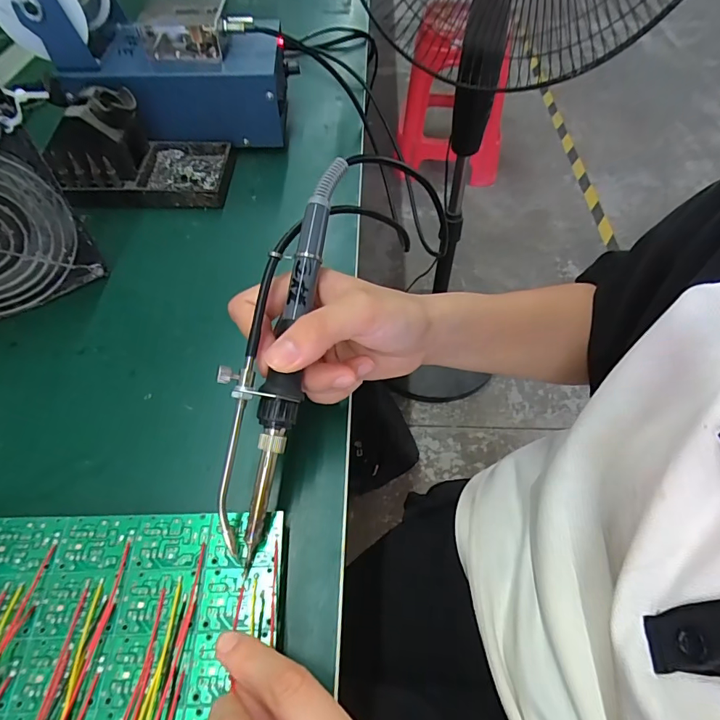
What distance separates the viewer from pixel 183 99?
385mm

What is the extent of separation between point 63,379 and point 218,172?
0.220 metres

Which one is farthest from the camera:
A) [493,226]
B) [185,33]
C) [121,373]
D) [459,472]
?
[493,226]

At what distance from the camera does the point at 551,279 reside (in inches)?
58.32

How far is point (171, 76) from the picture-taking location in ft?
1.219

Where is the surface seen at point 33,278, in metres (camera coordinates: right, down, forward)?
(-0.217, -0.054, 0.299)

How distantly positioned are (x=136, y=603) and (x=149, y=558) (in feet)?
0.062

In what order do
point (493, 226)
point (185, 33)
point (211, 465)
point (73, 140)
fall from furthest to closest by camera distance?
1. point (493, 226)
2. point (185, 33)
3. point (73, 140)
4. point (211, 465)

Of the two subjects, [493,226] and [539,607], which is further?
[493,226]

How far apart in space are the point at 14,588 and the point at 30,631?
0.071 feet

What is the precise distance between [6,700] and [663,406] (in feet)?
1.066

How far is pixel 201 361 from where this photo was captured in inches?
11.54

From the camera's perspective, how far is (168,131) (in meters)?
0.403

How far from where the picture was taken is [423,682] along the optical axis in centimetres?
32.3

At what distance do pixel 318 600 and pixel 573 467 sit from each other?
0.587ft

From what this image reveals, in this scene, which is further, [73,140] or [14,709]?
[73,140]

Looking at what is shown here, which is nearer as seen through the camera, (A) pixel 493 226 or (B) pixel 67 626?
(B) pixel 67 626

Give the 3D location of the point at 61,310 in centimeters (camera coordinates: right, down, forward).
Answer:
(-20.7, -3.4, 31.3)

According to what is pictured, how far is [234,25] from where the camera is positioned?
39.3 centimetres

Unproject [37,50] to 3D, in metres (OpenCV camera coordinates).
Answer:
(-0.256, -0.246, 0.358)

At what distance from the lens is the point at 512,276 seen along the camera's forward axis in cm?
145.6

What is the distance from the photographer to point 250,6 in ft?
2.178

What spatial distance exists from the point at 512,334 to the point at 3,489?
31.8 centimetres
